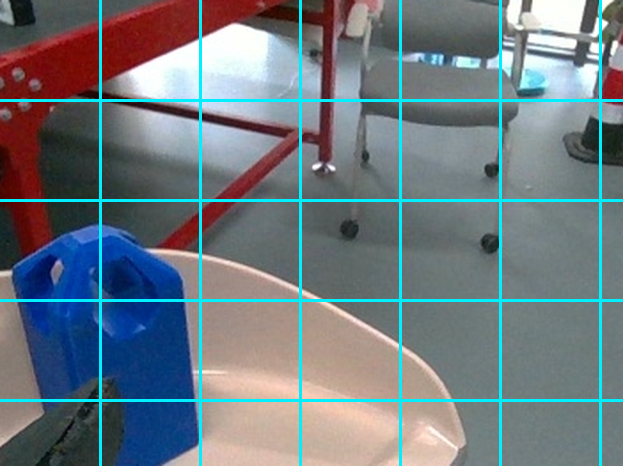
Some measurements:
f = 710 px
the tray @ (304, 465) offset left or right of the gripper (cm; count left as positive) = +2.9
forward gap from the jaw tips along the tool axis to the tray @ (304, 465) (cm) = 12.1
